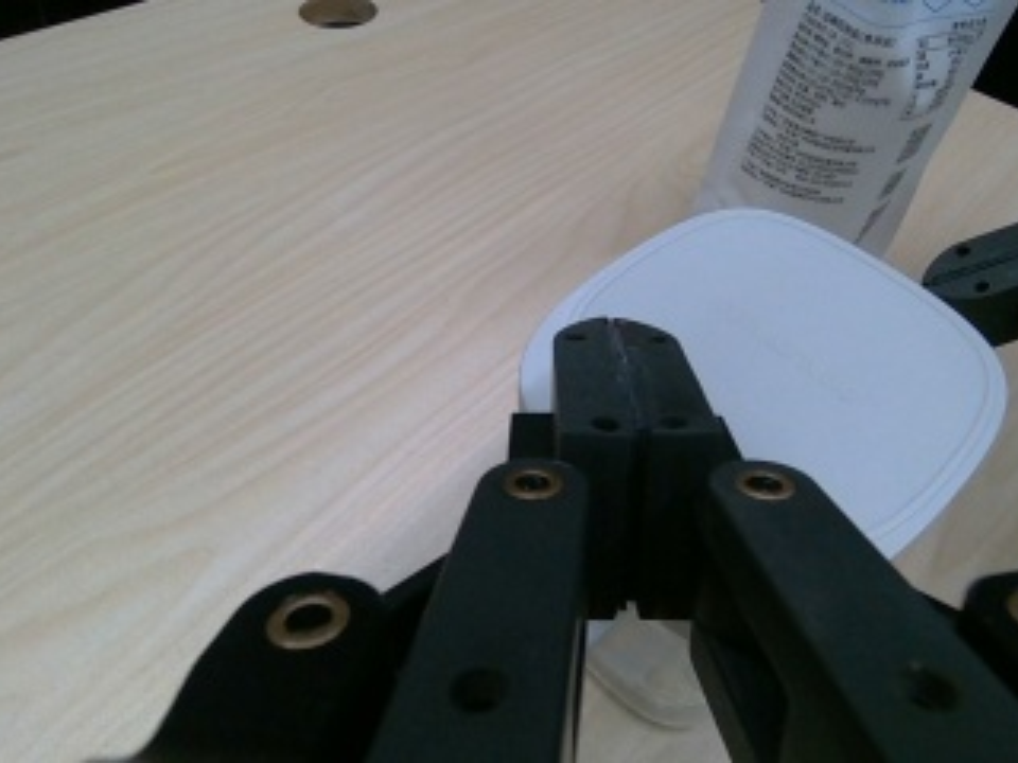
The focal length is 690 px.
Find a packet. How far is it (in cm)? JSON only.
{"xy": [860, 68], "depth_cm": 21.8}
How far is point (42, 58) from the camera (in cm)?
37.7
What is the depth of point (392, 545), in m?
0.216
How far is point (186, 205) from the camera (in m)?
0.310
